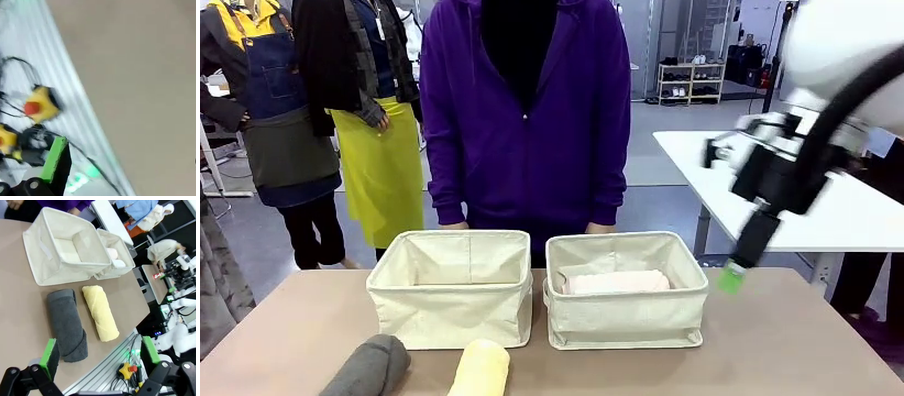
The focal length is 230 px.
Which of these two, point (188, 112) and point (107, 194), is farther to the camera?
point (107, 194)

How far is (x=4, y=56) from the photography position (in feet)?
2.442

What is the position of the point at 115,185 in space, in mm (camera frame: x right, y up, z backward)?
(41, -240, -600)

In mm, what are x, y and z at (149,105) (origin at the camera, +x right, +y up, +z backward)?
(87, -13, -386)

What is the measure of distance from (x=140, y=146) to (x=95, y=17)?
25.4cm

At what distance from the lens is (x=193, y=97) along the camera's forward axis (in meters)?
0.348

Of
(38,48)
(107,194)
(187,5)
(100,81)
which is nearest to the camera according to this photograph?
(187,5)

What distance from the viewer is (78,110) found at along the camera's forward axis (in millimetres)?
629

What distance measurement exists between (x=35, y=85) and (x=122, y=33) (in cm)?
38.4

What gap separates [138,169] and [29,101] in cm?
33.9

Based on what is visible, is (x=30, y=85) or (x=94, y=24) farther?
(x=30, y=85)

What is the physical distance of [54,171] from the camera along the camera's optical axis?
110mm

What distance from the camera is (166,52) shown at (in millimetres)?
362

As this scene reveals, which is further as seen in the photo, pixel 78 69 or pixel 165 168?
pixel 78 69

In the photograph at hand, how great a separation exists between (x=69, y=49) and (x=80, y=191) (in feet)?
1.200

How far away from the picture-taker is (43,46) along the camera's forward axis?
66.4cm

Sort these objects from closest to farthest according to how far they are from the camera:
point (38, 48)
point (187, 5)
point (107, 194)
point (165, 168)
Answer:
1. point (187, 5)
2. point (165, 168)
3. point (107, 194)
4. point (38, 48)

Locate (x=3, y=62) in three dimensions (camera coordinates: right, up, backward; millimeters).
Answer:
(-334, 118, -749)

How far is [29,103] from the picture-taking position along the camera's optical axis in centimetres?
58.8

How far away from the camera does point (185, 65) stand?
1.149 ft

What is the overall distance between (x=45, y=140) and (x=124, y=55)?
0.399m

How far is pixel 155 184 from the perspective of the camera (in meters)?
0.394

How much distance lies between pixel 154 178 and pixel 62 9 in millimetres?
381
